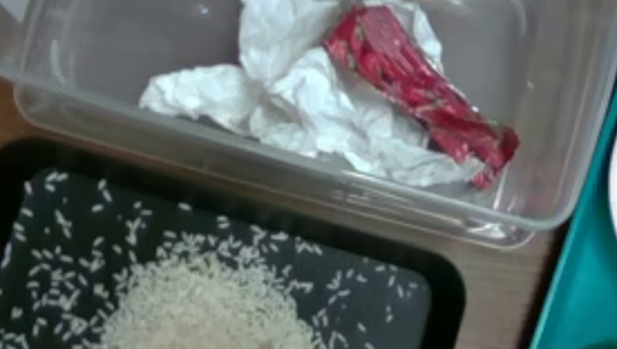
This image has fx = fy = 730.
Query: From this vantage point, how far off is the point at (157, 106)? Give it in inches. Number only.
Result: 16.5
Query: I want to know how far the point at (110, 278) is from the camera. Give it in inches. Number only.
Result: 16.7
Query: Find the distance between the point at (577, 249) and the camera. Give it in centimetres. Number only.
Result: 44.0
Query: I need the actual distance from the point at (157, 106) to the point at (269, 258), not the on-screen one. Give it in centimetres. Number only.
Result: 10.8
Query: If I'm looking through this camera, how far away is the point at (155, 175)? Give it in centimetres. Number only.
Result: 43.5
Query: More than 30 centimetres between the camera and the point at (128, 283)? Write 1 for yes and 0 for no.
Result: 1
